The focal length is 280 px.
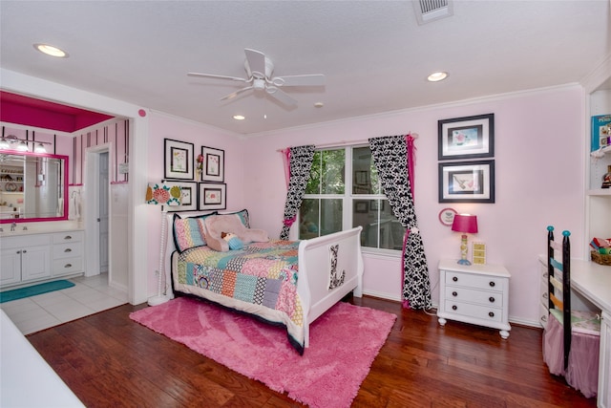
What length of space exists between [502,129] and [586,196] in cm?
97

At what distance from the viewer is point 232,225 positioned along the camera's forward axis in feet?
12.9

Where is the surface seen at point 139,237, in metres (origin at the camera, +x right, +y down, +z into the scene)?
(-2.03, 0.41, 3.45)

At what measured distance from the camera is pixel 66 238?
14.1 feet

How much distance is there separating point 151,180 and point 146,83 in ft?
4.16

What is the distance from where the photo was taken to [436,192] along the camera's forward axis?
3.33m

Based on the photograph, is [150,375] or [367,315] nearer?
[150,375]

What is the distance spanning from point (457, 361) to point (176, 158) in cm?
390

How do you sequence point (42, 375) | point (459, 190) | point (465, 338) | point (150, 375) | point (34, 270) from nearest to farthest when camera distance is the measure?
1. point (42, 375)
2. point (150, 375)
3. point (465, 338)
4. point (459, 190)
5. point (34, 270)

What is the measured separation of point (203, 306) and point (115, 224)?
1852 millimetres

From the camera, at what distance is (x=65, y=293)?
12.2 ft

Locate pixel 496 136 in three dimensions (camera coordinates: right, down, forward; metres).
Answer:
(2.05, -0.73, 3.02)

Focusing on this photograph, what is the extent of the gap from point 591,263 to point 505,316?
34.7 inches

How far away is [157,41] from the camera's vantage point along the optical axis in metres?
2.00

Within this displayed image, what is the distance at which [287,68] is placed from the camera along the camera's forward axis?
2.38 m

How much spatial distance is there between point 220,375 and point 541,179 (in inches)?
137

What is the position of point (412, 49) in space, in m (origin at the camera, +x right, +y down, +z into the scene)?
(0.79, -1.14, 2.08)

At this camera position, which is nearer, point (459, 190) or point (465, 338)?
point (465, 338)

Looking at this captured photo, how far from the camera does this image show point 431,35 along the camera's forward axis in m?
1.91

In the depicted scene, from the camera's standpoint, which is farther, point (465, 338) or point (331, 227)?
point (331, 227)

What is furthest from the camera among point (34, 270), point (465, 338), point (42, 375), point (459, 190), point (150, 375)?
point (34, 270)

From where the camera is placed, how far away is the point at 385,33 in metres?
1.89

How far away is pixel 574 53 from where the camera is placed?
2129 mm
